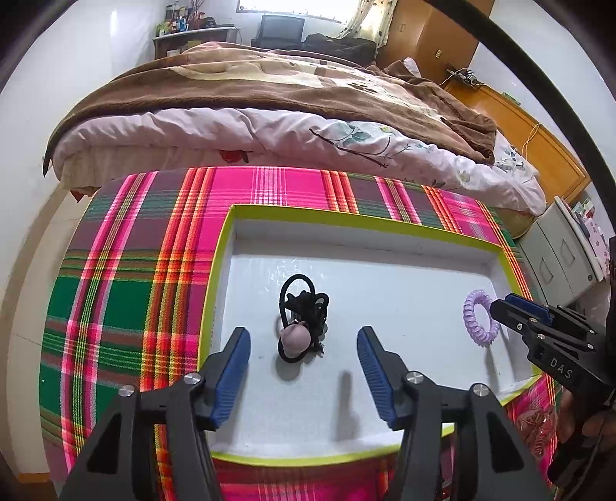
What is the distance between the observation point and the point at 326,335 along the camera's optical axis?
14.7 cm

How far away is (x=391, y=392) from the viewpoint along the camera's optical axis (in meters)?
0.072

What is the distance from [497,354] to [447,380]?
80 mm

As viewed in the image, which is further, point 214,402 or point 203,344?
point 203,344

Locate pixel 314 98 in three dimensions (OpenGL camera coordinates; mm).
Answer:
(24, 463, -518)

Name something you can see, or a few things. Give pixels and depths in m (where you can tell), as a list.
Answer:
- brown blanket [270,89]: 0.501 m
- plaid cloth [127,293]: 0.134 m
- mauve bead [295,340]: 0.119 m
- lilac spiral hair tie [481,316]

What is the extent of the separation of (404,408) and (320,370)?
0.246ft

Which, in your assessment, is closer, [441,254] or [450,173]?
[441,254]

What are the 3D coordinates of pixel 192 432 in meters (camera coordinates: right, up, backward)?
(-0.033, -0.047, -0.051)

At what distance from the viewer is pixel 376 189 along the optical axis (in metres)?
0.247

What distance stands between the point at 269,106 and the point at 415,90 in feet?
4.283

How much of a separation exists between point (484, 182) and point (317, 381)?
790 mm

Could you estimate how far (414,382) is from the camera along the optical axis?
71 millimetres

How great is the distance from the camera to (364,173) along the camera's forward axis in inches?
19.15

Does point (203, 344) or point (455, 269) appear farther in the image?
point (455, 269)

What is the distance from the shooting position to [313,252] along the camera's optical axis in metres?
0.179

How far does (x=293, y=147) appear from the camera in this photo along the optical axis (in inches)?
17.24

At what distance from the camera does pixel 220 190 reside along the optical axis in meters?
0.202
